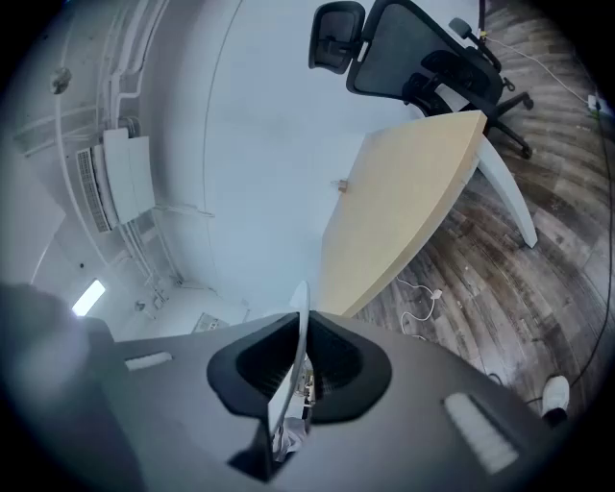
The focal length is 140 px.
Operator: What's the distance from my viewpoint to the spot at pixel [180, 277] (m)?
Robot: 2.777 m
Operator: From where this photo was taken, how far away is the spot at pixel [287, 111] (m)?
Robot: 0.851 m
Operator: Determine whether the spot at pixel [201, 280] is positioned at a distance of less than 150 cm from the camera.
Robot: No
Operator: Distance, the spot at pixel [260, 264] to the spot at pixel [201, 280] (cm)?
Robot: 188.9 cm
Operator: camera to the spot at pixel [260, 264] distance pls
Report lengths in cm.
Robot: 191.8 cm
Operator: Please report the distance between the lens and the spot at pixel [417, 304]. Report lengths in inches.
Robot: 31.7 in
